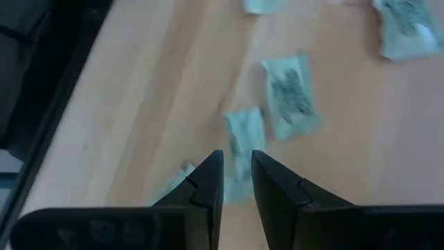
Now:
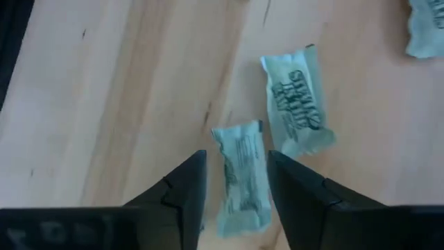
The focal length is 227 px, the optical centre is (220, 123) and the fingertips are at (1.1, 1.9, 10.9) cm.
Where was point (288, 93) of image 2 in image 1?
[284, 86]
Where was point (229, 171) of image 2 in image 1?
[235, 147]
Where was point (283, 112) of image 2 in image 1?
[280, 101]
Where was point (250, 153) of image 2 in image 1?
[252, 133]
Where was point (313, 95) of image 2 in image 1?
[304, 87]
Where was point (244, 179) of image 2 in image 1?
[247, 153]
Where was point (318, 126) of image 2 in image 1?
[307, 112]
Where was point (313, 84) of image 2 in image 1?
[304, 80]
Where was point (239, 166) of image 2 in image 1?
[243, 142]
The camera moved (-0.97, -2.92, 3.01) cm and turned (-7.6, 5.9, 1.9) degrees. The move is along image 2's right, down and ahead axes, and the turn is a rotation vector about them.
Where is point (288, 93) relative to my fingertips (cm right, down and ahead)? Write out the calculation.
Match in image 1: (284, 86)
Lens distortion: small
Without the rotation = (284, 86) rotated by (7.6, -5.9, -1.9) degrees = (259, 54)
Shift in y = 54 - 93 = -39 px
Pixels from centre = 54 - 123 = -69 px
Depth = (focal length * move down - pixels from centre * move ahead) / shift = (227 * (-2.92) - (-69) * 3.01) / (-39) = (-662.84 - (-207.69)) / (-39) = -455.15 / (-39) = 11.7 cm
Right of the camera = (x - centre x) * depth / focal length = (288 - 220) * 11.7 / 227 = 3.5 cm
Down from the camera = (y - centre y) * depth / focal length = (93 - 123) * 11.7 / 227 = -1.5 cm
Offset = (right, down, depth) - fingertips = (3.5, -1.5, 11.7) - (1.1, 1.9, 10.9) = (2.4, -3.4, 0.8) cm
Between the fingers? no
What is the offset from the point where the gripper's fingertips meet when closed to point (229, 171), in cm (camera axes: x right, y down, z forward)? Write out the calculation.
Match in image 1: (235, 147)
Lens distortion: small
Without the rotation = (235, 147) rotated by (7.6, -5.9, -1.9) degrees = (212, 117)
Shift in y = 117 - 171 = -54 px
Pixels from centre = 117 - 123 = -6 px
Depth = (focal length * move down - pixels from centre * move ahead) / shift = (227 * (-2.92) - (-6) * 3.01) / (-54) = (-662.84 - (-18.06)) / (-54) = -644.78 / (-54) = 11.9 cm
Right of the camera = (x - centre x) * depth / focal length = (229 - 220) * 11.9 / 227 = 0.5 cm
Down from the camera = (y - centre y) * depth / focal length = (171 - 123) * 11.9 / 227 = 2.5 cm
Offset = (right, down, depth) - fingertips = (0.5, 2.5, 11.9) - (1.1, 1.9, 10.9) = (-0.6, 0.6, 1.0) cm
Between the fingers? maybe
